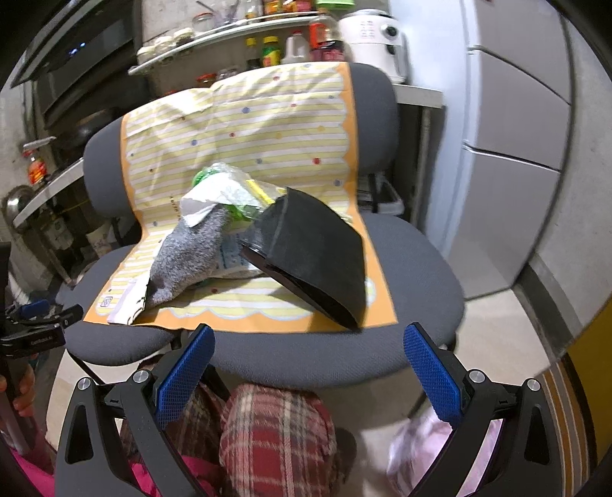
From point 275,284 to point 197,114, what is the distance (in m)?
0.41

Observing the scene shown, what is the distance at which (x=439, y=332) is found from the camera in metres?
0.26

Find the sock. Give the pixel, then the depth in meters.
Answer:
(187, 256), 0.292 meters

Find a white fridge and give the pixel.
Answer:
(508, 133)

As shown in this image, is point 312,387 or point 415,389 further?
point 415,389

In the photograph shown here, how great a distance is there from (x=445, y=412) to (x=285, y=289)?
298mm

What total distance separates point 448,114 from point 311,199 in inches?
20.01

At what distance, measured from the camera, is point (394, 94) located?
398 mm

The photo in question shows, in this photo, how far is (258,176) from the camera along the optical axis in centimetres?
48.1

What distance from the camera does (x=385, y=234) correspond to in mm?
431

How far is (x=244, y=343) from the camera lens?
0.915 ft

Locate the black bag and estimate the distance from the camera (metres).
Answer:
(317, 252), 0.262 metres

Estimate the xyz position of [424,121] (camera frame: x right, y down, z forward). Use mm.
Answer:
(321, -387, 509)

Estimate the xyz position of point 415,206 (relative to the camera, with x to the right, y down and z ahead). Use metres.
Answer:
(0.348, -0.177, 0.700)

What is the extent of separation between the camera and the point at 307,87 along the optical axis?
0.40 metres

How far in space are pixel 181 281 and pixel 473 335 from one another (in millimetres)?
927

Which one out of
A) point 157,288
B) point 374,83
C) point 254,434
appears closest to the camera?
point 254,434

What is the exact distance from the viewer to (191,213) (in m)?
0.29

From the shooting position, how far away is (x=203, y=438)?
26.1 cm

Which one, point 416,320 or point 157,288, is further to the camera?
point 157,288
